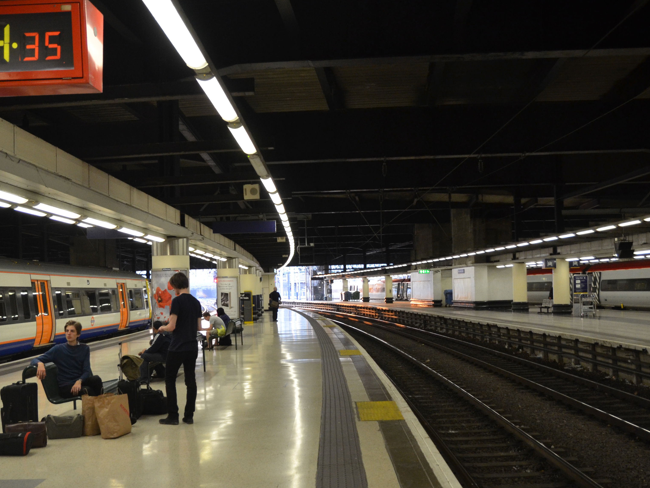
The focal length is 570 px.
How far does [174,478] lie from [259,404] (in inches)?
129

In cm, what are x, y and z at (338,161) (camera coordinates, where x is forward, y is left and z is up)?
(1173, -29, 165)

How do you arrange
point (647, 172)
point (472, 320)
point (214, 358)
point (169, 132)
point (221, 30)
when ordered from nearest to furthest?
point (221, 30) < point (169, 132) < point (647, 172) < point (214, 358) < point (472, 320)

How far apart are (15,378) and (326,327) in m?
17.8

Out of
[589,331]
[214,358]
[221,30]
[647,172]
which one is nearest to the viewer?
[221,30]

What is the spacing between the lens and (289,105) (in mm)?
9551

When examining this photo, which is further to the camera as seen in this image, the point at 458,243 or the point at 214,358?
the point at 458,243

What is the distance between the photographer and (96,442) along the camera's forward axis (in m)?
5.91

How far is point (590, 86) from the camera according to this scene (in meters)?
8.75

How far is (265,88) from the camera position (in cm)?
872

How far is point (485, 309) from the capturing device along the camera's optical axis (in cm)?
3401

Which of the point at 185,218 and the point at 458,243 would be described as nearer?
the point at 185,218

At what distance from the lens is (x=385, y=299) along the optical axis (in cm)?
5973

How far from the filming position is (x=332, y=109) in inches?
377

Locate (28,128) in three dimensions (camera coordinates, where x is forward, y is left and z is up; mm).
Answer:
(9580, 4836, 1868)

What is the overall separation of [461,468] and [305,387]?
417 cm

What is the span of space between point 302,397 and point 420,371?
21.7 feet

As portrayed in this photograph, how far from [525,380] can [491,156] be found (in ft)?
15.8

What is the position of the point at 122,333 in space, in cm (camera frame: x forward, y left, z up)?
(2309, 823, -368)

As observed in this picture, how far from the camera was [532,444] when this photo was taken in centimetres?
678

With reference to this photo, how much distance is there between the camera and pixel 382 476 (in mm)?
4617

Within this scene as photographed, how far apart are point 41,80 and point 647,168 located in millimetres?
11126

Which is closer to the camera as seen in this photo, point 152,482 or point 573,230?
point 152,482
